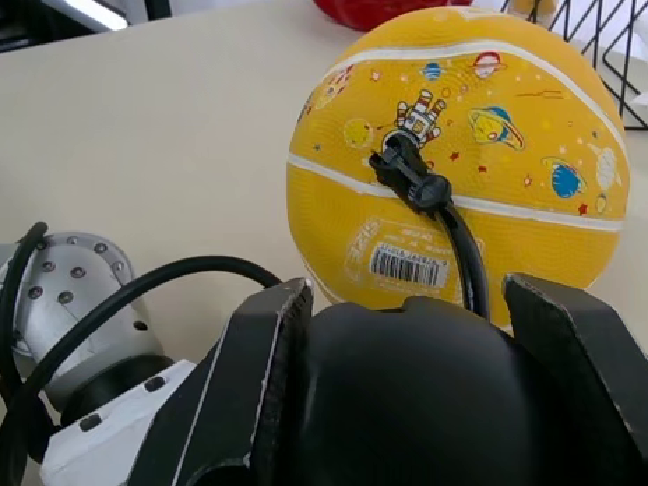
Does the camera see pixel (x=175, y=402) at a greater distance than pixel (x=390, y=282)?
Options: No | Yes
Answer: No
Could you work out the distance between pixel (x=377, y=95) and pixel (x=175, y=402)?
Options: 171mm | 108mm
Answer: 171mm
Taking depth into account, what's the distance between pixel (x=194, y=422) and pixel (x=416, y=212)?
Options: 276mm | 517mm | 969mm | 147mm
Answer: 147mm
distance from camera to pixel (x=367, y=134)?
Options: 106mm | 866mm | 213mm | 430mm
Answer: 213mm
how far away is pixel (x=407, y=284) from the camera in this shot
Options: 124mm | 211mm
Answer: 211mm
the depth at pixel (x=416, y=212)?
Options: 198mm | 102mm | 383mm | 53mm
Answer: 198mm
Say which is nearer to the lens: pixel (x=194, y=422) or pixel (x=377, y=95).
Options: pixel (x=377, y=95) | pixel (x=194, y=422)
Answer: pixel (x=194, y=422)
